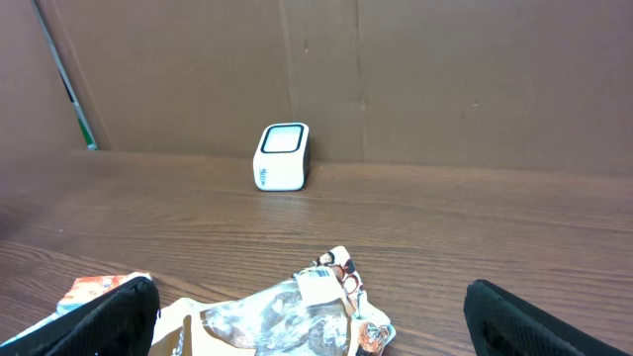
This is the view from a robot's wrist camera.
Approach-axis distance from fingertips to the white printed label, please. about 0.166 m
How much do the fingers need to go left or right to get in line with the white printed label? 0.005 m right
